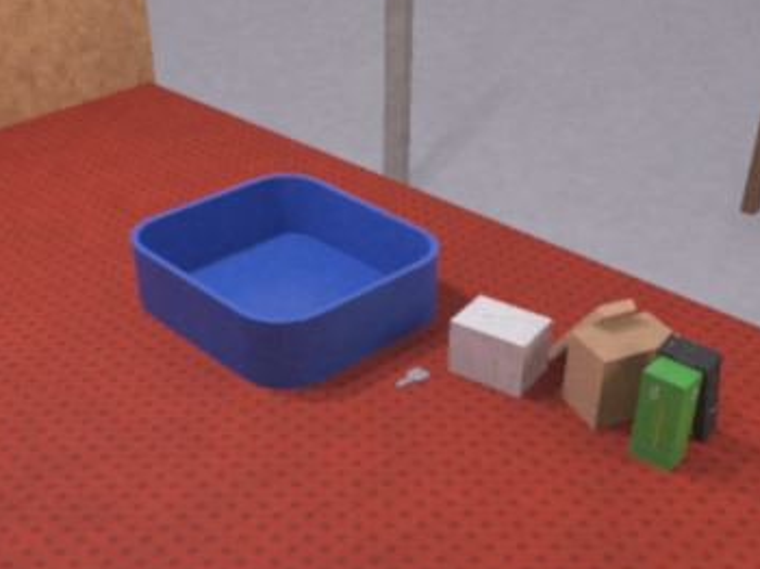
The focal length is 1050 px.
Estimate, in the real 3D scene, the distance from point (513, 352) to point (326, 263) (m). approx. 0.34 m
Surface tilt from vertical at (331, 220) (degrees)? approx. 0 degrees
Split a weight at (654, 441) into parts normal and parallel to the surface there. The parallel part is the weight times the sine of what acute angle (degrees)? approx. 90 degrees
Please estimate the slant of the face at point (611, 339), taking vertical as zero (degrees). approx. 90 degrees
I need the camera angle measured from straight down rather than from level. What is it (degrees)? approx. 60 degrees
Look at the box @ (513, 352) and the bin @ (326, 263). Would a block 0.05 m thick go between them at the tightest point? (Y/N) Y
